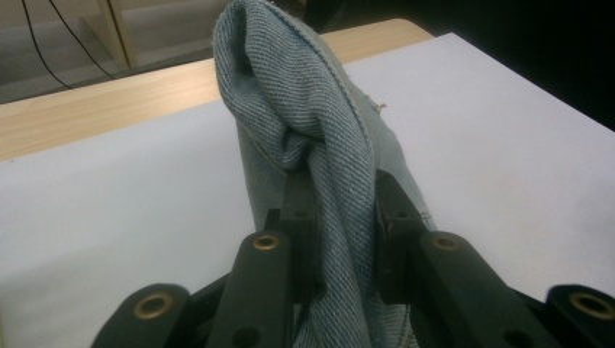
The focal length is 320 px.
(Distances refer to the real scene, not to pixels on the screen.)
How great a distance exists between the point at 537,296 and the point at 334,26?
4.718ft

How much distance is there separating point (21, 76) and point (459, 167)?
1537 millimetres

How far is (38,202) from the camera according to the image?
22.6 centimetres

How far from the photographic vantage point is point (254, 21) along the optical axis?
0.298 ft

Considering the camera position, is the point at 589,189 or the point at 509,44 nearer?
the point at 589,189

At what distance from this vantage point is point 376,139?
0.351 feet

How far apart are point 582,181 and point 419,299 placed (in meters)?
0.391

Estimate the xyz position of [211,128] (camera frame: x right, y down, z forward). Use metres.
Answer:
(-0.092, -0.044, 0.299)

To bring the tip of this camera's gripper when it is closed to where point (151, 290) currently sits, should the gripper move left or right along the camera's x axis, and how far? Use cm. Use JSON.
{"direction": "left", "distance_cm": 3.9}

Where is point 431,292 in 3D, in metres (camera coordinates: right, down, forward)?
(0.024, 0.023, 0.061)

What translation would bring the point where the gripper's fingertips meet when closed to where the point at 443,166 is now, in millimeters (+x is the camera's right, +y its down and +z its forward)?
(129, -16, 208)

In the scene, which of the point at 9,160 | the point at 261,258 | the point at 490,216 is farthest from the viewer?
the point at 490,216

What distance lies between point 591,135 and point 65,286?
22.49 inches

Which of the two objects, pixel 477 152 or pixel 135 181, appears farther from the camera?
pixel 477 152

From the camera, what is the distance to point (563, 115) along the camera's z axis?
423mm

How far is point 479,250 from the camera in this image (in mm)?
264

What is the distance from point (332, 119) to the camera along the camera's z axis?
0.089 metres

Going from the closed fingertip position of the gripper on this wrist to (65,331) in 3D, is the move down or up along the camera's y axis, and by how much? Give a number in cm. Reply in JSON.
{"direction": "down", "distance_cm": 8.4}

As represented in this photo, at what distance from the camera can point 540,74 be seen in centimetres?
75.6

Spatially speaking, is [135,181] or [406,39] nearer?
[135,181]

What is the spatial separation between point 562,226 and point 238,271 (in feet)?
1.145

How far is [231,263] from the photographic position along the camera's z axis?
0.731ft

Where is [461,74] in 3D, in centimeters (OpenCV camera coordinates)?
(21.9, -14.2, 44.5)

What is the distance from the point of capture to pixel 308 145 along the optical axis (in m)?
0.098

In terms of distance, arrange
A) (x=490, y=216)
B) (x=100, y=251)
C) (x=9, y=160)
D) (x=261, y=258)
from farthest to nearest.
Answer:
(x=490, y=216)
(x=9, y=160)
(x=100, y=251)
(x=261, y=258)

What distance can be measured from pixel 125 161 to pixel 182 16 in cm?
167.5

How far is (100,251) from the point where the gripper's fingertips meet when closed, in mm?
186
